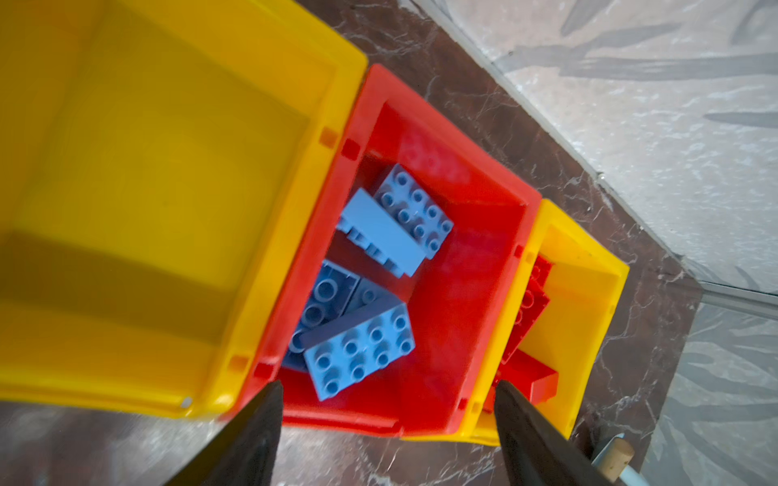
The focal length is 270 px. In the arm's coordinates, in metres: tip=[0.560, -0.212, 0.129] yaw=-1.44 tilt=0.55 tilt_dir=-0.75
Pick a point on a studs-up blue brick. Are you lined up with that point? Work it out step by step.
Studs-up blue brick: pixel (352, 346)
Spot straight below the gripper: (324, 311)
Error right in the image: about 0.010 m
Error up in the image: about -0.013 m
Image right, in the arm's axes = (cos(yaw), sin(yaw)) = (cos(-1.44), sin(-1.44)) = (0.130, -0.991)
Image up, in the arm's axes = (-sin(yaw), cos(yaw)) = (0.991, 0.130)
Move = error right * image right + error up * image up = 0.010 * (0.130, -0.991) + (-0.013) * (0.991, 0.130) = (-0.012, -0.012) m
Target = tip + move = (0.560, -0.212) + (-0.012, -0.012) = (0.548, -0.224) m
Distance to move = sqrt((-0.012)^2 + (-0.012)^2) = 0.017 m
Lined up (within 0.02 m)? 0.017 < 0.02, so yes
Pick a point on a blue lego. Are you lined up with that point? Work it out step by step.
Blue lego: pixel (371, 228)
Spot straight below the gripper: (324, 311)
Error right in the image: about 0.028 m
Error up in the image: about 0.050 m
Image right, in the arm's axes = (cos(yaw), sin(yaw)) = (cos(-1.44), sin(-1.44)) = (0.130, -0.991)
Image up, in the arm's axes = (-sin(yaw), cos(yaw)) = (0.991, 0.130)
Move = error right * image right + error up * image up = 0.028 * (0.130, -0.991) + 0.050 * (0.991, 0.130) = (0.053, -0.021) m
Target = tip + move = (0.560, -0.212) + (0.053, -0.021) = (0.613, -0.233) m
Distance to move = sqrt(0.053^2 + (-0.021)^2) = 0.057 m
Lined up (within 0.02 m)? 0.057 >= 0.02, so no
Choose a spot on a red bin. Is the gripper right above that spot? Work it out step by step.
Red bin: pixel (411, 399)
Spot straight below the gripper: (324, 311)
Error right in the image: about 0.053 m
Error up in the image: about -0.059 m
Image right, in the arm's axes = (cos(yaw), sin(yaw)) = (cos(-1.44), sin(-1.44)) = (0.130, -0.991)
Image up, in the arm's axes = (-sin(yaw), cos(yaw)) = (0.991, 0.130)
Move = error right * image right + error up * image up = 0.053 * (0.130, -0.991) + (-0.059) * (0.991, 0.130) = (-0.052, -0.060) m
Target = tip + move = (0.560, -0.212) + (-0.052, -0.060) = (0.508, -0.272) m
Distance to move = sqrt((-0.052)^2 + (-0.060)^2) = 0.079 m
Lined up (within 0.02 m)? 0.079 >= 0.02, so no
